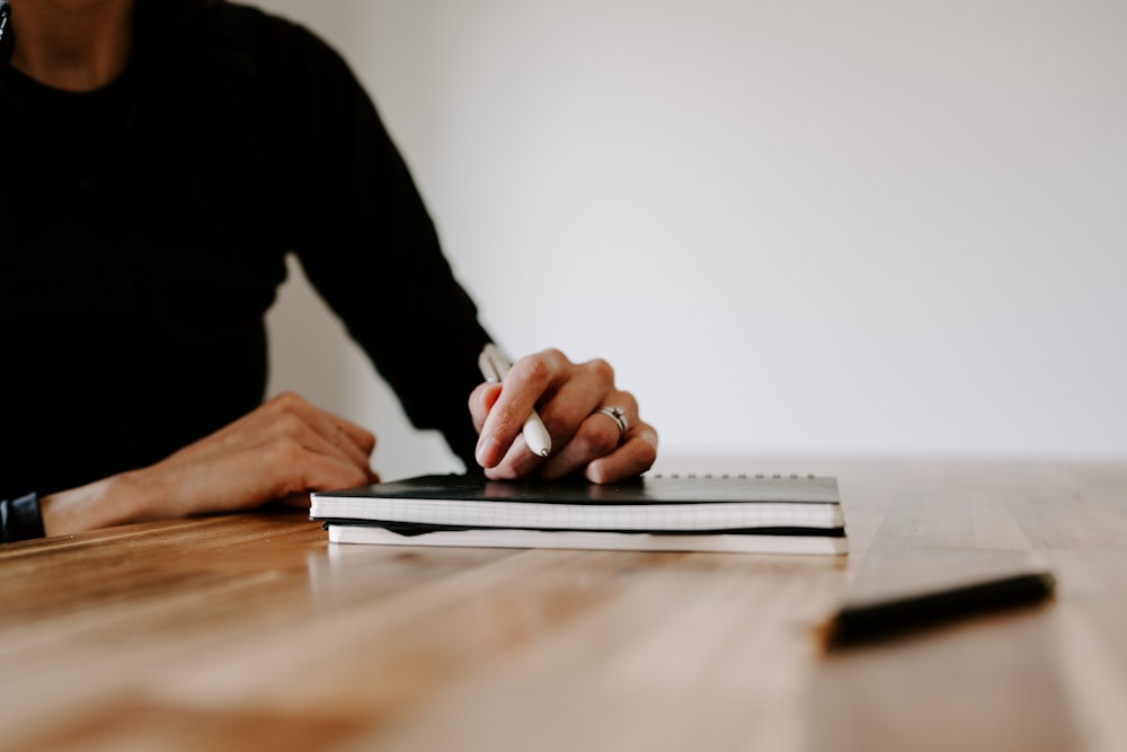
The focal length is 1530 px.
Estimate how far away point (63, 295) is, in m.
0.87
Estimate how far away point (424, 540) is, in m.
0.60
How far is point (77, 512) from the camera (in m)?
0.70
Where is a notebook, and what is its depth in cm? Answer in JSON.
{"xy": [594, 515], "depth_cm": 58.3}
